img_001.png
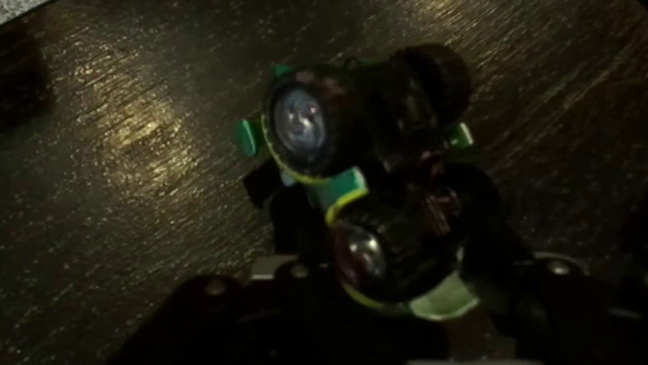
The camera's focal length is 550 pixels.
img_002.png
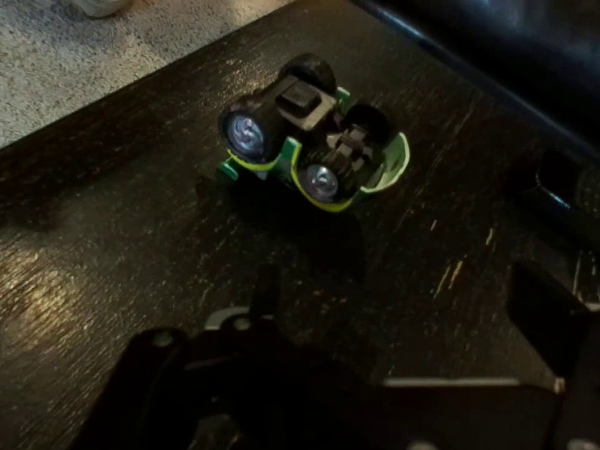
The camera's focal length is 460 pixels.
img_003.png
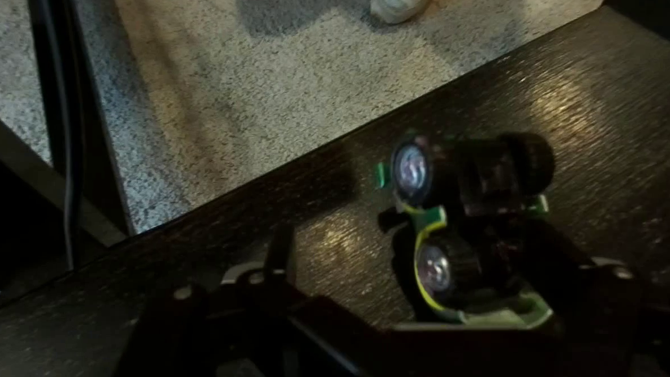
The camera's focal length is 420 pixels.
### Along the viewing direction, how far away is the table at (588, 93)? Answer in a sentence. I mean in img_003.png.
The distance between the lens and the table at (588, 93) is 0.242 metres.

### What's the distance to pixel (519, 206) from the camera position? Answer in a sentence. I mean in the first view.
The camera sees pixel (519, 206) at a depth of 0.208 metres.

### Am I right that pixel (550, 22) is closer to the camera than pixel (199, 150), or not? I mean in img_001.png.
no

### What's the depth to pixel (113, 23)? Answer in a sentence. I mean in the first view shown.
The camera's distance to pixel (113, 23) comes out to 0.203 metres.

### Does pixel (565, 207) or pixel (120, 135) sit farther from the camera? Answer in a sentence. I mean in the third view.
Of pixel (565, 207) and pixel (120, 135), the one farther from the camera is pixel (120, 135).

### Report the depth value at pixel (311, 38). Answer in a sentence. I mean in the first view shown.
The estimated depth of pixel (311, 38) from the camera is 0.217 metres.

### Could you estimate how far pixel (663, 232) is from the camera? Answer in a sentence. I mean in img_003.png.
In camera coordinates, pixel (663, 232) has a depth of 0.196 metres.

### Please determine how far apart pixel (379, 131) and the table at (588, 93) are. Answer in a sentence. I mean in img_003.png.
A straight line from pixel (379, 131) to the table at (588, 93) would be 0.125 metres long.

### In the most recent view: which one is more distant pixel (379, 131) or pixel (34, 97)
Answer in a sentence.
Given pixel (379, 131) and pixel (34, 97), the farther one from the lens is pixel (34, 97).

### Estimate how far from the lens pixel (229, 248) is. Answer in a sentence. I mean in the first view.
From the lens, pixel (229, 248) is about 0.182 metres away.

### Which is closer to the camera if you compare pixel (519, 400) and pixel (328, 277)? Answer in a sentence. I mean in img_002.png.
Of pixel (519, 400) and pixel (328, 277), nearest the camera position is pixel (519, 400).

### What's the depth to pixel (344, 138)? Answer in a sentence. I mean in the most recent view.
The camera sees pixel (344, 138) at a depth of 0.232 metres.

